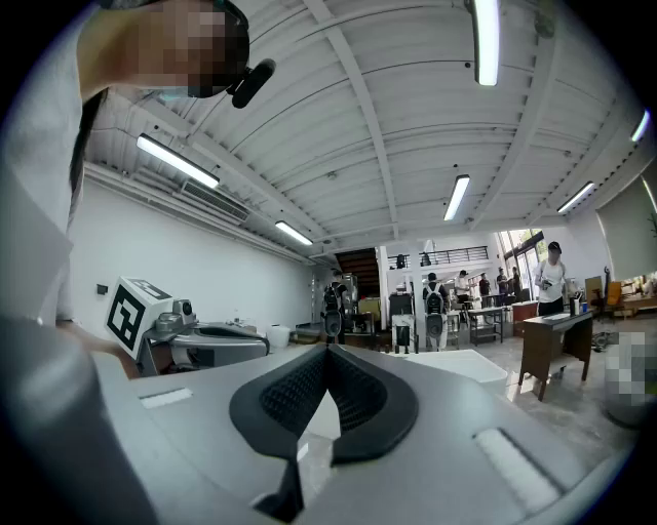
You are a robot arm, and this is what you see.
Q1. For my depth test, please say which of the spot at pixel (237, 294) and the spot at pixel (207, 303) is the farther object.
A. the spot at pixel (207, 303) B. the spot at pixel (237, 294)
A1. B. the spot at pixel (237, 294)

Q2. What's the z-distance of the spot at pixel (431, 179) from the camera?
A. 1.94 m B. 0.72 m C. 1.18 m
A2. A. 1.94 m

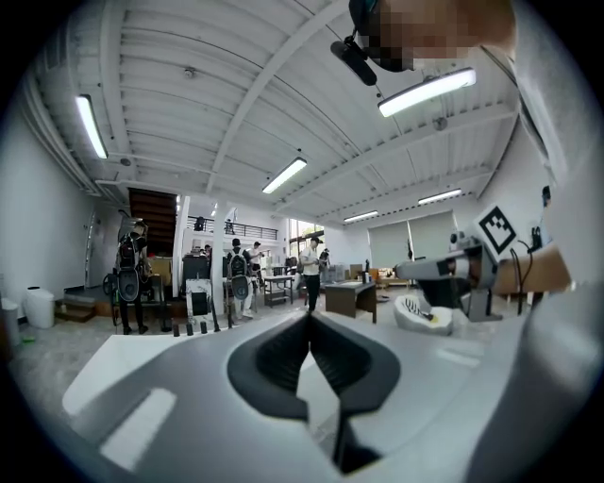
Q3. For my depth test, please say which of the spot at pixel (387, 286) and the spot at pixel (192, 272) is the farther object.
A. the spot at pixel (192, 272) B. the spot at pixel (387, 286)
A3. B. the spot at pixel (387, 286)

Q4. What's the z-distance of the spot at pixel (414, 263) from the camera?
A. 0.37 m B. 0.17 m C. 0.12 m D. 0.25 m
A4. B. 0.17 m

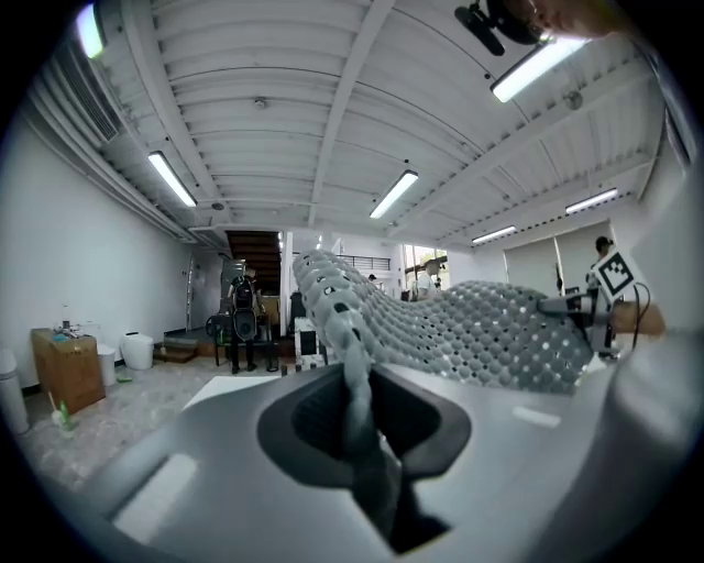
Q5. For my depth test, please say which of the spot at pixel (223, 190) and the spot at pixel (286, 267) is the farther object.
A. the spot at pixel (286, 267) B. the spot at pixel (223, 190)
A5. A. the spot at pixel (286, 267)

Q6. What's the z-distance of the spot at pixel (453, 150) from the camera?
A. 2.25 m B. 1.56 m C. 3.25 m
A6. B. 1.56 m

